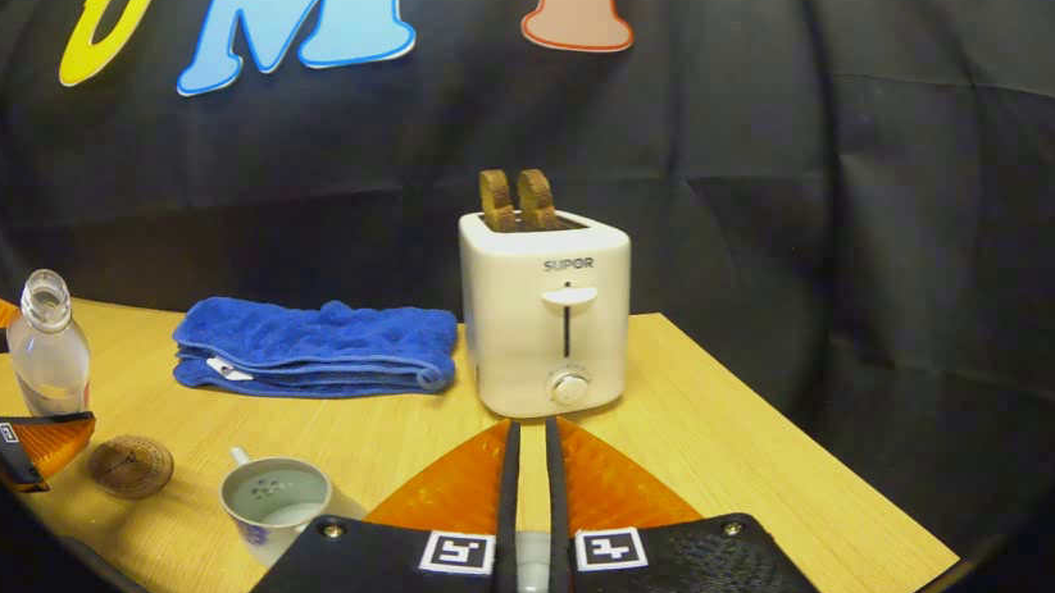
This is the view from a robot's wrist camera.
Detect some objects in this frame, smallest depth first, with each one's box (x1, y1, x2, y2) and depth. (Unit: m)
- white toaster: [459, 211, 631, 419], 0.290 m
- blue towel: [173, 297, 456, 398], 0.368 m

